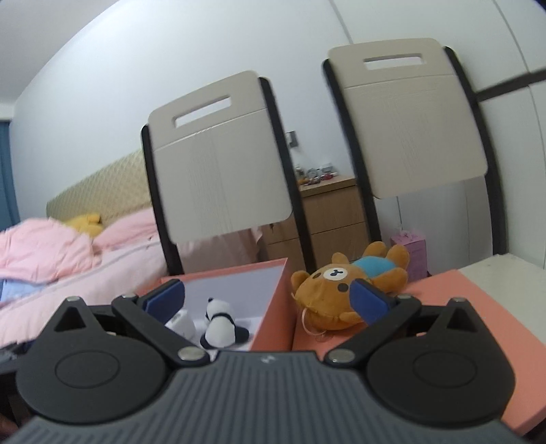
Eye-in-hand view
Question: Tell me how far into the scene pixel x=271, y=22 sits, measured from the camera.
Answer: 113.8 centimetres

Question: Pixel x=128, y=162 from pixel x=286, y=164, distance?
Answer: 123.6 centimetres

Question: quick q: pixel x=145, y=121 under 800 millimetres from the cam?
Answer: No

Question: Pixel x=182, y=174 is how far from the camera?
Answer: 52.4 centimetres

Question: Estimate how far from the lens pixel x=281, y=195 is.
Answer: 48.1 centimetres

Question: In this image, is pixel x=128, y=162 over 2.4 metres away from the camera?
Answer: No

